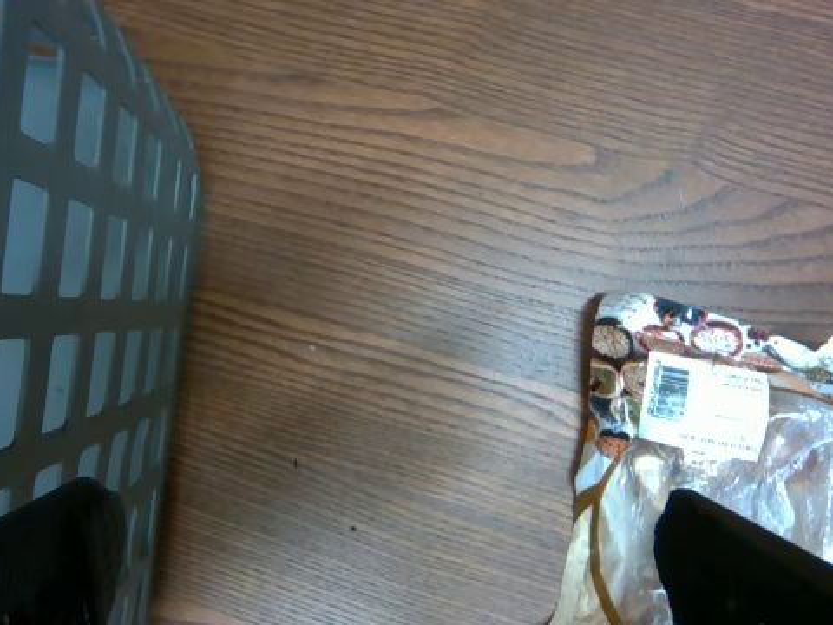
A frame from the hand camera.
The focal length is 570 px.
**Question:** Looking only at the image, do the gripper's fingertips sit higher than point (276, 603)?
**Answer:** Yes.

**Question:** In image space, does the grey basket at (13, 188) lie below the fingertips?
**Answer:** No.

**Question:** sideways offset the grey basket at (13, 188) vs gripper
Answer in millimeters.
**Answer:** Left by 83 mm.

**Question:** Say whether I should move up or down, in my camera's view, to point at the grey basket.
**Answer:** Up.

